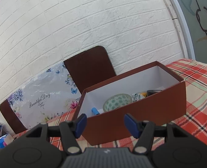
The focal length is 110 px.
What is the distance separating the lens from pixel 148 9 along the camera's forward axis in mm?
498

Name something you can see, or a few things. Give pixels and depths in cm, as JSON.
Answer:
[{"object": "small blue cylinder", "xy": [95, 111], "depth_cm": 37.6}]

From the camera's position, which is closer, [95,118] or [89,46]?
[95,118]

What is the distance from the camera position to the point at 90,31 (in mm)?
512

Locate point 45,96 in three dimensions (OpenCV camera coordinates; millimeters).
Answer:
(-309, 60, 545)

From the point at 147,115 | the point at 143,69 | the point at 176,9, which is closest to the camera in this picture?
the point at 147,115

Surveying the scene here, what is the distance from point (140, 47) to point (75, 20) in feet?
1.19

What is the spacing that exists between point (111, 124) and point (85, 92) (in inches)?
7.35

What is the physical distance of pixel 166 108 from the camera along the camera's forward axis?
220 millimetres

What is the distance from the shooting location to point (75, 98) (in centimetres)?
56.6

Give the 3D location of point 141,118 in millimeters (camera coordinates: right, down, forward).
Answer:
(83, 75, 231)

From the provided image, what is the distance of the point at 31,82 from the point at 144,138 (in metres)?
0.62

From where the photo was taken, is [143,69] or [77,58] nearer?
[143,69]

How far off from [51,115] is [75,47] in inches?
15.50

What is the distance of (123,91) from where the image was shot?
1.315 ft

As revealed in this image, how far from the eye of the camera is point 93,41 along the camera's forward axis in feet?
1.73

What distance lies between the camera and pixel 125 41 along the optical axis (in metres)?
0.54

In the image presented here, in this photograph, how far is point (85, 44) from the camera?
1.724 ft
